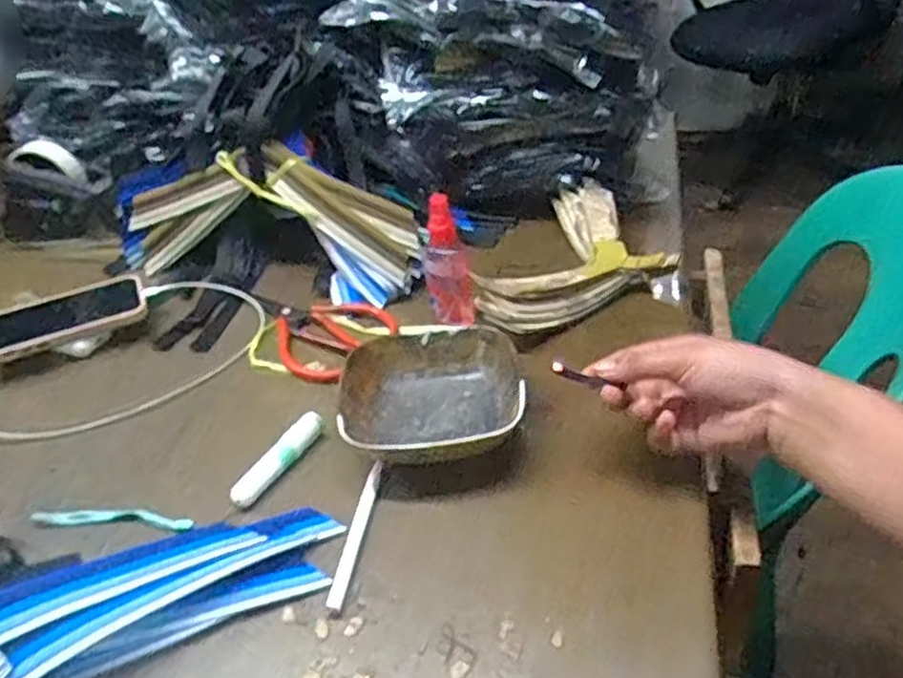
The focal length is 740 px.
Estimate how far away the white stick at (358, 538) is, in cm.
46.1
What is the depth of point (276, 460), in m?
0.514
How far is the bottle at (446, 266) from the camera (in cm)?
62.1
